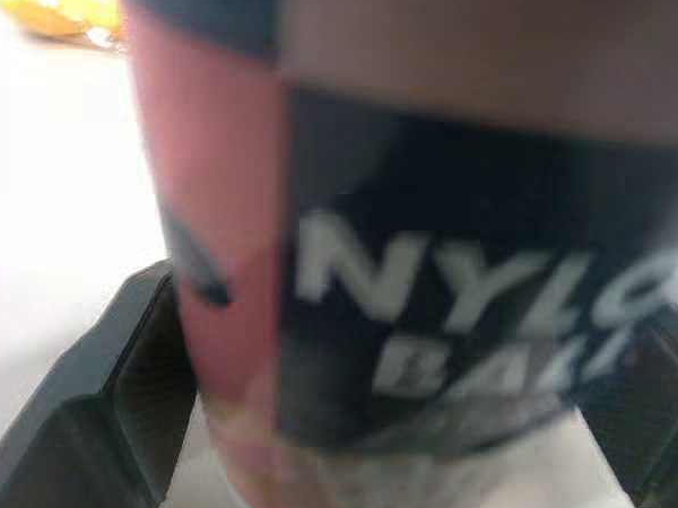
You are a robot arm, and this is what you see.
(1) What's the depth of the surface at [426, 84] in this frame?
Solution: 3 centimeters
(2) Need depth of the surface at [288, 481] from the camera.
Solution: 6 centimeters
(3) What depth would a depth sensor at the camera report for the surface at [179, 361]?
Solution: 7 centimeters
